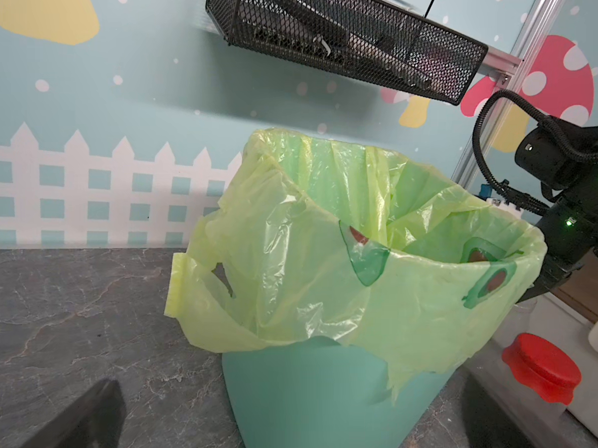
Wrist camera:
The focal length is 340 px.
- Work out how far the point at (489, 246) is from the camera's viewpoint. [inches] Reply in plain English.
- From where the picture was taken, the point at (489, 246) is about 12.2 inches away.
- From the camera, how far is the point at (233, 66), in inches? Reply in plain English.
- From the lens, the point at (233, 66) is about 20.2 inches away.
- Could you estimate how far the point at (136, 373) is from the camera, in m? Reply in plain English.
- The point at (136, 373) lies at roughly 0.363 meters from the camera.
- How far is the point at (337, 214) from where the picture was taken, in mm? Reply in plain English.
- From the viewpoint of this photo, the point at (337, 214) is 375 millimeters away.
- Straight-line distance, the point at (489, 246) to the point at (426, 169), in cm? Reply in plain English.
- The distance separating the point at (489, 246) and the point at (426, 169) is roughly 10.9 centimeters.
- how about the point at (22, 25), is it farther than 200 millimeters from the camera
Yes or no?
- yes
